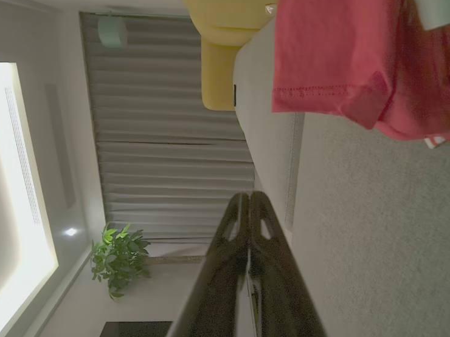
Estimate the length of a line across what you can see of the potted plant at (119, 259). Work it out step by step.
True size ≈ 79.1 cm
Edges: (117, 298), (121, 228)
Size in pixels = √((121 - 117)² + (298 - 228)²) = 70 px
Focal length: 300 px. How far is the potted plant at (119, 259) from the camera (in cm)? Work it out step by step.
Depth = focal length · true size / size in pixels = 300 · 79.1 / 70 = 339.0 cm
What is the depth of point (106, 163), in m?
3.945
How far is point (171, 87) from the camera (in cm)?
367.3
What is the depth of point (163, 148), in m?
3.927
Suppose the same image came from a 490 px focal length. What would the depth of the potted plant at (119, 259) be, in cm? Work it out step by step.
Depth = focal length · true size / size in pixels = 490 · 79.1 / 70 = 553.7 cm
